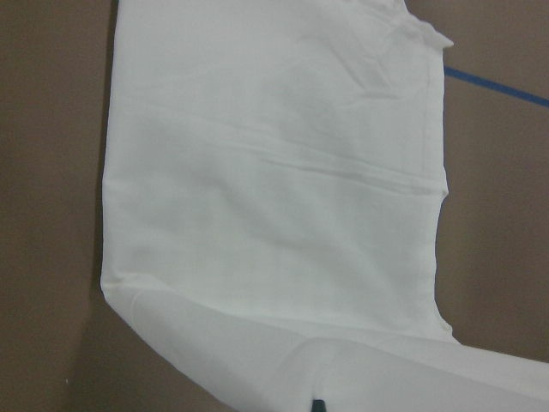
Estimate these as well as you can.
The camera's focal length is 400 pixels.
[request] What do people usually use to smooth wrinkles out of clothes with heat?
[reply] An iron
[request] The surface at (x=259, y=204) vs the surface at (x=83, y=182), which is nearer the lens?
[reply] The surface at (x=83, y=182) is nearer the lens.
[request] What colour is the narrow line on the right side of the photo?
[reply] Blue
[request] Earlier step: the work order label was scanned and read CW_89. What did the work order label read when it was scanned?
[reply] CW_89
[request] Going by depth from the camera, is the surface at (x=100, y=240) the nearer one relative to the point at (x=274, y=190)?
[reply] Yes.
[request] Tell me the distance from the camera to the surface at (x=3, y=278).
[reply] 10.7 inches from the camera.
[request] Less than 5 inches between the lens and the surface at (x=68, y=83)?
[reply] No.
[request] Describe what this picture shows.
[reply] A piece of pale fabric lies partly folded on a plain surface, with a thin strip of colour visible off to the right.
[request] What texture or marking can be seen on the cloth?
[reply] It has soft creases and wrinkles running across it.
